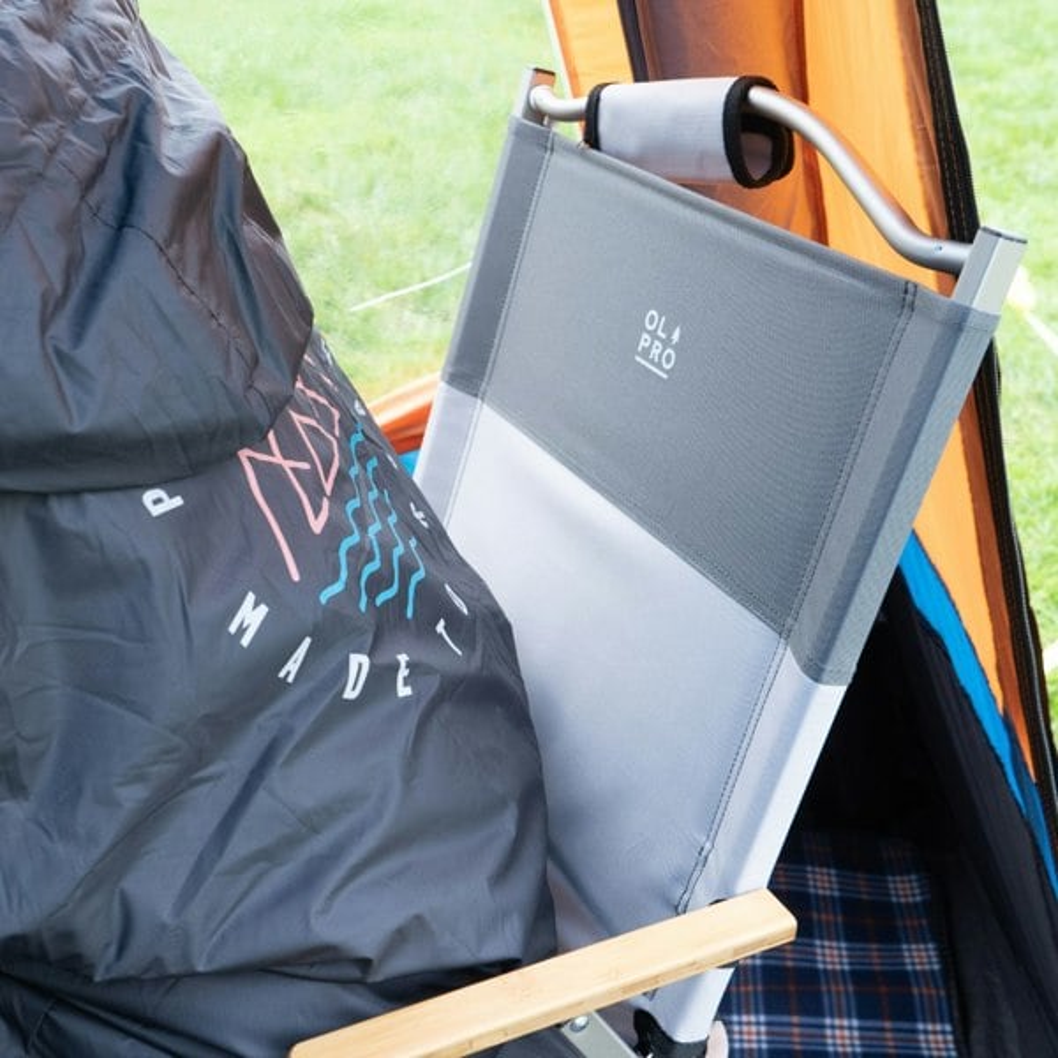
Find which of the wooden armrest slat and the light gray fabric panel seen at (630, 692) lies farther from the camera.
The light gray fabric panel.
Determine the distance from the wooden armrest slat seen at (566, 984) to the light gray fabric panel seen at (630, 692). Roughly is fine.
0.3 metres.
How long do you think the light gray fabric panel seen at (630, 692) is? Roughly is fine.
0.5 metres.
